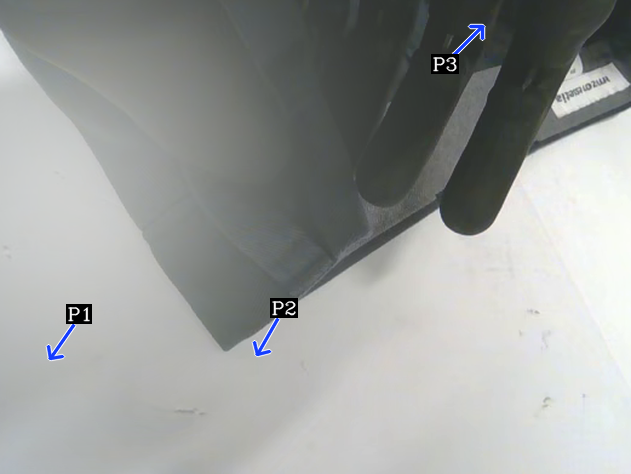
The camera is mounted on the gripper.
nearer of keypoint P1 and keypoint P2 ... keypoint P1
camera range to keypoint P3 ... 12 centimeters
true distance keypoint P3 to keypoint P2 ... 11 centimeters
